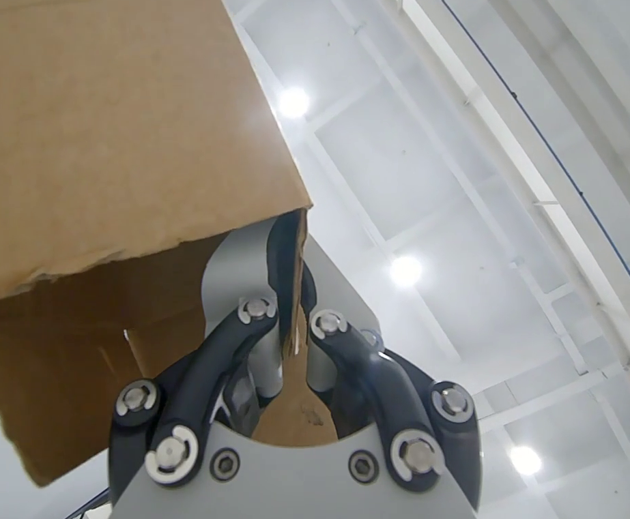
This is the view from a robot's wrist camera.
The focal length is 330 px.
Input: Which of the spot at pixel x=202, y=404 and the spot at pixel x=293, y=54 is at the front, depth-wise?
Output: The spot at pixel x=202, y=404.
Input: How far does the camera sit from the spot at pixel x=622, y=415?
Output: 4.48m.
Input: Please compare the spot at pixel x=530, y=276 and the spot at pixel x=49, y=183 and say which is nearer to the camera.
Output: The spot at pixel x=49, y=183.
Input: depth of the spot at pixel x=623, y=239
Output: 4.07m.
